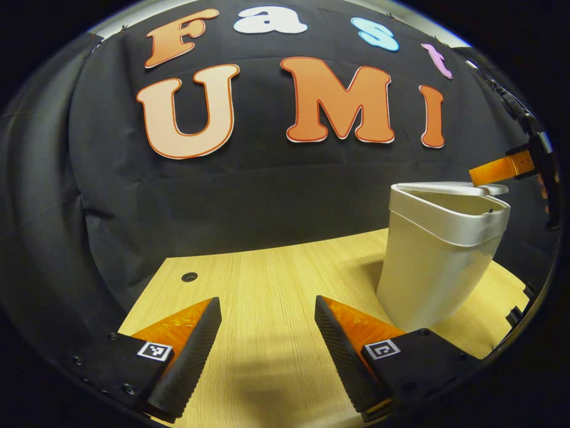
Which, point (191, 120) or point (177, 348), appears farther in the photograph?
point (191, 120)

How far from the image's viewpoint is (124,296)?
44.9cm

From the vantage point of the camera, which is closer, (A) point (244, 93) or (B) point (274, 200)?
(A) point (244, 93)

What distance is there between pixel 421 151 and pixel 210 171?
75.0cm

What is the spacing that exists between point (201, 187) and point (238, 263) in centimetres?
25.6

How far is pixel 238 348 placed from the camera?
24.1cm

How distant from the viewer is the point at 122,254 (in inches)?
17.93

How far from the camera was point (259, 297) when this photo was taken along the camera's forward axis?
15.15 inches

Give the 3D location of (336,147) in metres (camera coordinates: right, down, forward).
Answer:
(0.155, -0.220, 0.532)

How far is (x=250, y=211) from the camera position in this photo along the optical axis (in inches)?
21.86

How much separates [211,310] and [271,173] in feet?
1.518

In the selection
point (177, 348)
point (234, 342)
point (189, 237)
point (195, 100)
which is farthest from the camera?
point (189, 237)

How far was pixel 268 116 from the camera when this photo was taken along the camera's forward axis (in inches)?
18.33

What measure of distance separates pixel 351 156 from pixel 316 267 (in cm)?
37.9

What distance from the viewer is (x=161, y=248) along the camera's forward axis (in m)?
0.514

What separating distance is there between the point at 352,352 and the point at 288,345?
248mm

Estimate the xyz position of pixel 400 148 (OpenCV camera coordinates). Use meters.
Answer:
(0.407, -0.255, 0.563)

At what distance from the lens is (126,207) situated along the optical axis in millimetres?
439

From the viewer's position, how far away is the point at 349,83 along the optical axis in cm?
44.6

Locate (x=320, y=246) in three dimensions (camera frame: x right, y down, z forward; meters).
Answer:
(0.108, 0.112, 0.579)

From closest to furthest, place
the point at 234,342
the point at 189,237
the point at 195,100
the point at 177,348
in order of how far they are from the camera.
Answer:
the point at 177,348, the point at 234,342, the point at 195,100, the point at 189,237

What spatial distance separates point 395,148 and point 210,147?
1.896ft

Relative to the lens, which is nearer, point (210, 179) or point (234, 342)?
point (234, 342)
